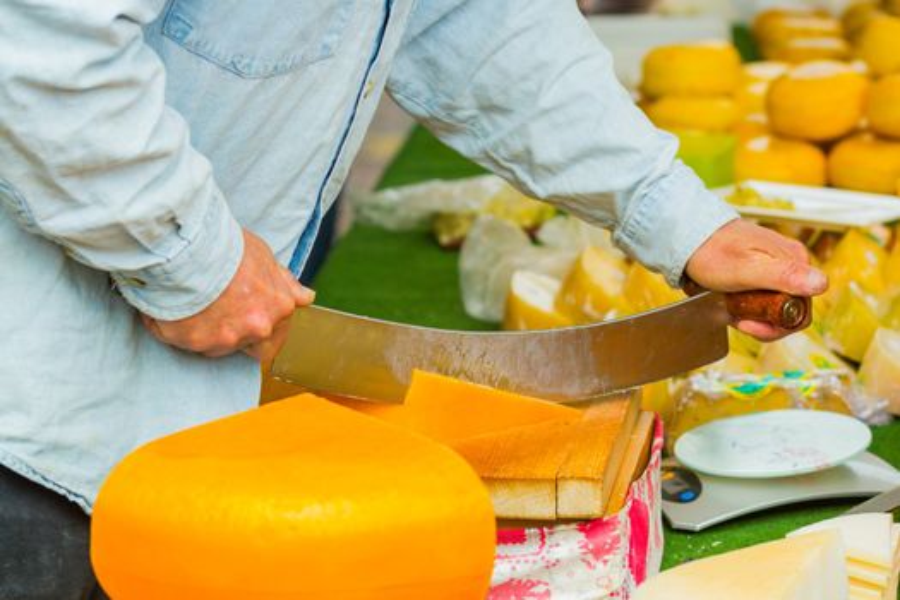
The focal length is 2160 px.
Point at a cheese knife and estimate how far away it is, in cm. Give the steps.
Location: (525, 354)
Edge pixels: (273, 364), (808, 323)
Size in pixels = √((808 − 273)² + (364 − 323)²) = 537 px
Real size ≈ 44.3 cm
Depth = focal length × real size / size in pixels = 2160 × 44.3 / 537 = 178.2 cm
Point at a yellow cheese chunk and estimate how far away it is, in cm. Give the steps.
Location: (472, 408)
Edge pixels: (405, 403), (580, 415)
Size in pixels = √((580 − 405)² + (415 − 403)²) = 175 px
Real size ≈ 13.8 cm
Depth = focal length × real size / size in pixels = 2160 × 13.8 / 175 = 170.3 cm
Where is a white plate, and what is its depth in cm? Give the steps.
Location: (774, 444)
Edge pixels: (676, 451), (871, 436)
Size in pixels = √((871 − 676)² + (451 − 436)²) = 196 px
Real size ≈ 17.7 cm
Depth = focal length × real size / size in pixels = 2160 × 17.7 / 196 = 195.1 cm
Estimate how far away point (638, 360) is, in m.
1.787
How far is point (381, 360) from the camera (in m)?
1.768
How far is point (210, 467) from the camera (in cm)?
137.2
